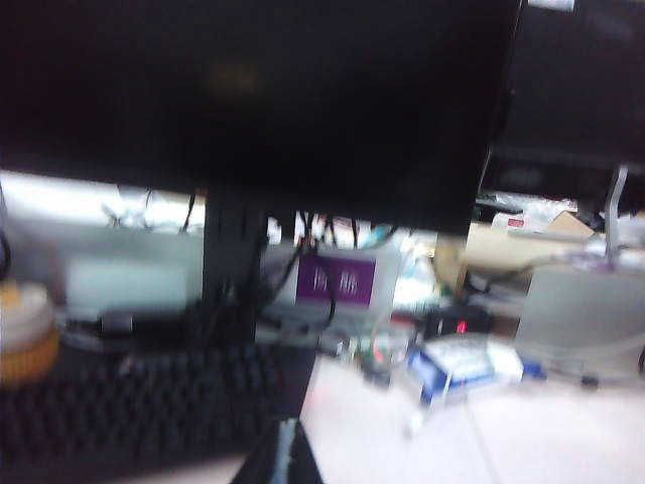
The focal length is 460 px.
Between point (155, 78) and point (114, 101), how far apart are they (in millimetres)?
51

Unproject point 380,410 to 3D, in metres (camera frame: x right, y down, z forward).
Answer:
(0.063, 0.215, 0.588)

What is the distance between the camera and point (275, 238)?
66.2 centimetres

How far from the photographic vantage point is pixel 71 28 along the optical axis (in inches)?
16.95

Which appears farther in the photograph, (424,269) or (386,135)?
(424,269)

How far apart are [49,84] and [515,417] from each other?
0.664 metres

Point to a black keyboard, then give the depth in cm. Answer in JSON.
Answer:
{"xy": [142, 404], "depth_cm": 49.6}

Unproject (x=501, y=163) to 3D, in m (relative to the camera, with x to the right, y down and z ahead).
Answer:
(0.290, -0.135, 0.782)

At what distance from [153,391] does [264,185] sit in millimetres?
265

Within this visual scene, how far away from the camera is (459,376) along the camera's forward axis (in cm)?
63.4

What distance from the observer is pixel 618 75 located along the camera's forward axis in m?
0.720

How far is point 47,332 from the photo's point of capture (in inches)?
20.88

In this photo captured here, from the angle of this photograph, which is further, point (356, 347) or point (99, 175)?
point (356, 347)

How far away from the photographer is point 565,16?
696 millimetres

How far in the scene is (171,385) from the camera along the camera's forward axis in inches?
20.55

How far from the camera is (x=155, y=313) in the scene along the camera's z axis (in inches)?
25.59

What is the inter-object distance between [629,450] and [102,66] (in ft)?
2.415

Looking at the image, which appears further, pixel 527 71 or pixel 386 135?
pixel 527 71
